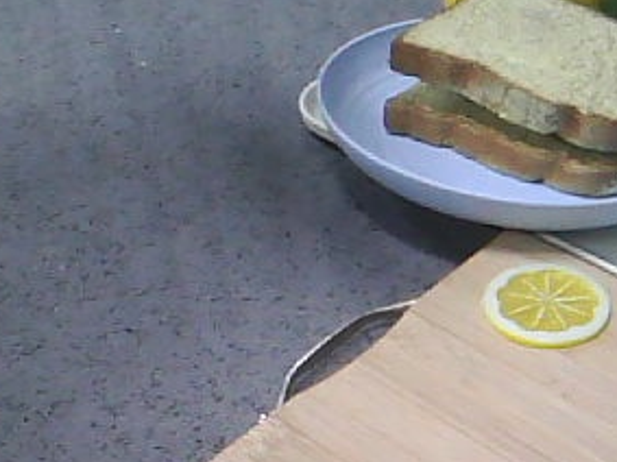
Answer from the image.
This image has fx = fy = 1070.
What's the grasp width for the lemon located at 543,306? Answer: 5.8 centimetres
